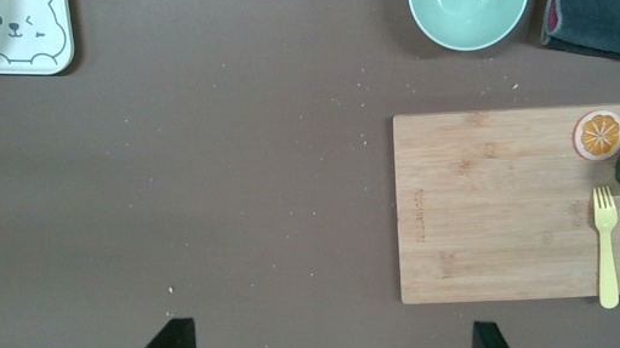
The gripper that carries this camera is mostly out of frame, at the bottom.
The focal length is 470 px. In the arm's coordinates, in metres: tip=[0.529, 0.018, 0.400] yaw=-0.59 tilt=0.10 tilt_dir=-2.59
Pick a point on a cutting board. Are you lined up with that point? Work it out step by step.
Cutting board: pixel (494, 184)
Spot straight below the gripper: (371, 141)
Offset right in the picture: about 0.143 m
Offset up in the picture: about -0.051 m
Picture right, in the arm's axes = (cos(yaw), sin(yaw)) = (cos(-0.59), sin(-0.59)) = (0.831, -0.556)
Picture up, in the arm's axes = (-sin(yaw), cos(yaw)) = (0.556, 0.831)
Move = offset right * picture right + offset up * picture up = 0.143 * (0.831, -0.556) + (-0.051) * (0.556, 0.831) = (0.090, -0.122) m
Target = tip + move = (0.529, 0.018) + (0.090, -0.122) = (0.619, -0.104) m
Length of the move = sqrt(0.090^2 + (-0.122)^2) = 0.152 m
Lined up (within 0.02 m)? 0.152 >= 0.02, so no
